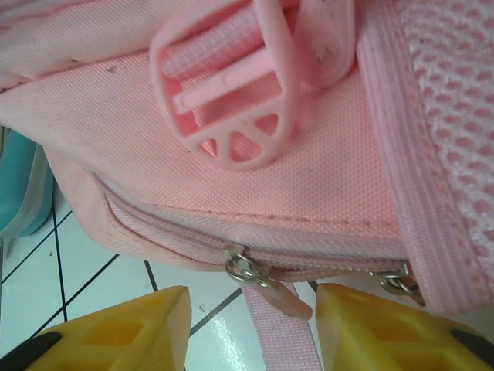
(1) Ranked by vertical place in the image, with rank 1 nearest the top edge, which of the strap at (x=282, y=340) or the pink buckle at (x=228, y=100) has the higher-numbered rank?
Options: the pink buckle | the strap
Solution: the strap
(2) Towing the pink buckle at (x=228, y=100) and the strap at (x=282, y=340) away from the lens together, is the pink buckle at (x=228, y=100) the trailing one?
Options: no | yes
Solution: yes
